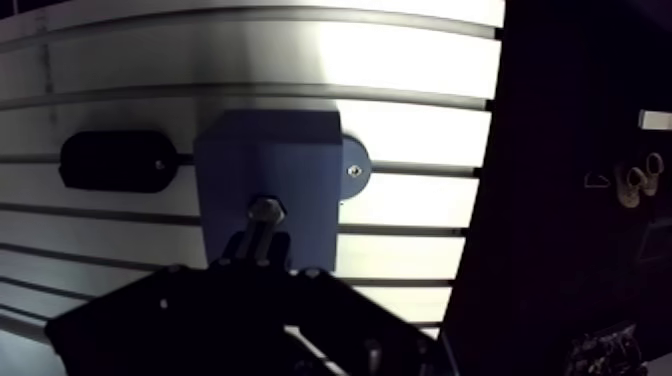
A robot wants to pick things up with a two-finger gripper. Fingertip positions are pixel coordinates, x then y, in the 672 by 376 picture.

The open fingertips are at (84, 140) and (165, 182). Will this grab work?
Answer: No

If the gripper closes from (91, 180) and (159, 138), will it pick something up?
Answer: No

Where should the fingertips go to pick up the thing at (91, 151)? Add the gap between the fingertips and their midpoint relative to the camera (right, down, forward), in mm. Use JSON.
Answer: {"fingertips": [[110, 119], [122, 199]], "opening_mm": 65, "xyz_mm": [-162, -28, 253]}

